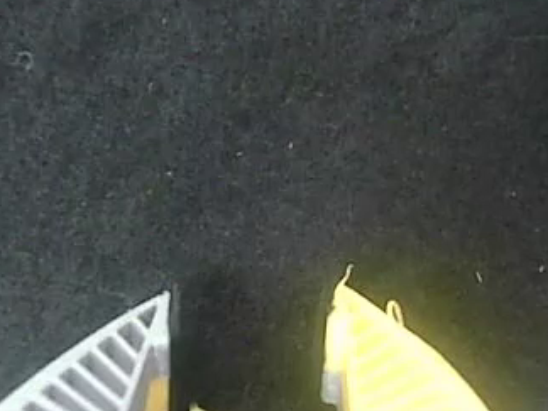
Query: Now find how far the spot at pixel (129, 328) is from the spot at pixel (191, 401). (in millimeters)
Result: 26 mm
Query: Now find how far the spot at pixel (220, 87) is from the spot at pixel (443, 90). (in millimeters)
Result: 43 mm
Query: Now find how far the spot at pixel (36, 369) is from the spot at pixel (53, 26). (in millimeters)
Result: 61 mm
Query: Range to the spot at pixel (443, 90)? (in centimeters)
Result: 14.8 cm
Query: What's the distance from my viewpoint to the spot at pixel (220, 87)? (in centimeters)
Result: 14.2 cm
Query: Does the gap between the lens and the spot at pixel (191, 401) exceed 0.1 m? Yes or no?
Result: yes
